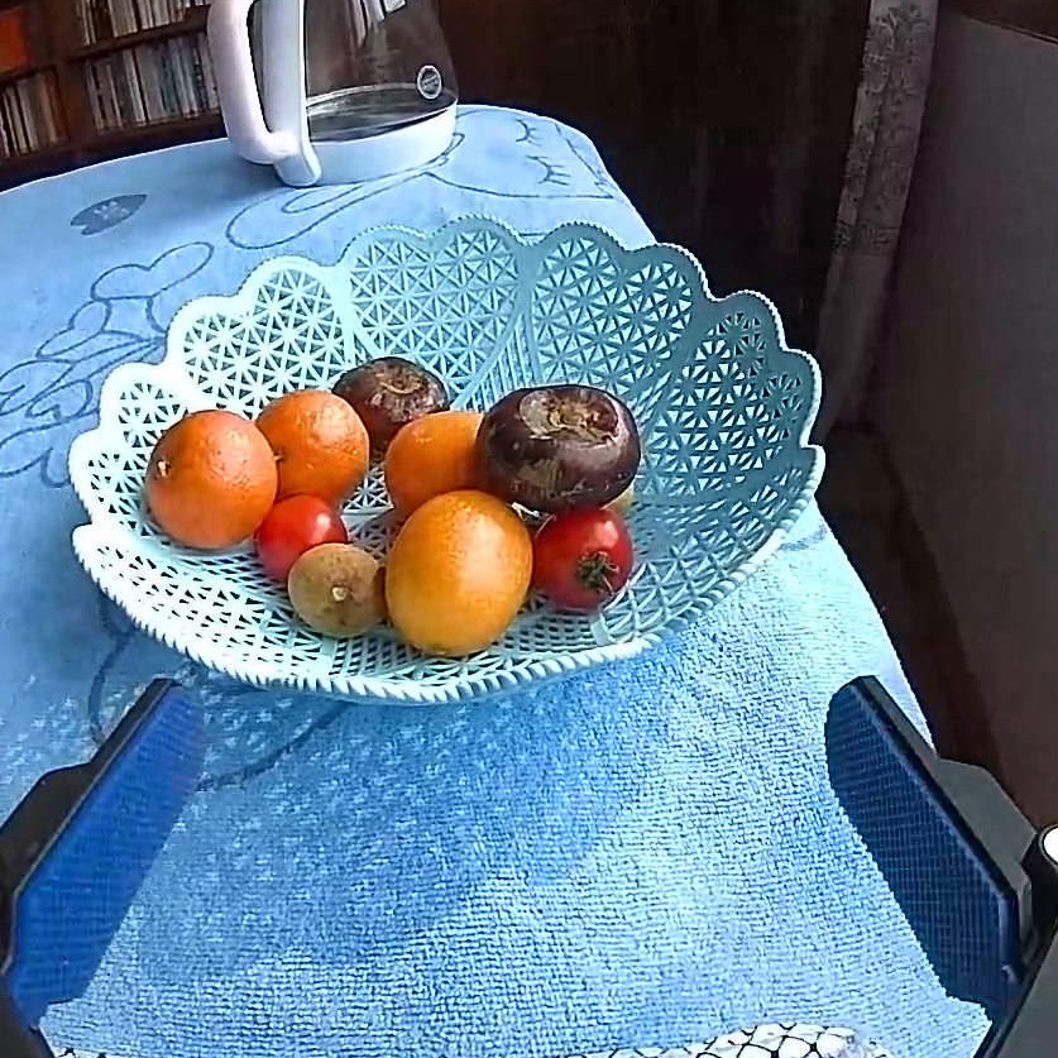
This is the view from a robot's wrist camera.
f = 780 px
Real-world size, the larger vs the small tan fruit at pixel (x=336, y=587): the larger one is the larger.
If the robot picked up the basket at pixel (x=644, y=350), it would carry it to the small tan fruit at pixel (x=336, y=587) by moving it to the left in the frame.
To reach the larger, the small tan fruit at pixel (x=336, y=587) would have to move horizontally in the image, toward the right.
For the small tan fruit at pixel (x=336, y=587) versus the basket at pixel (x=644, y=350) in the camera frame, the vertical direction is down.
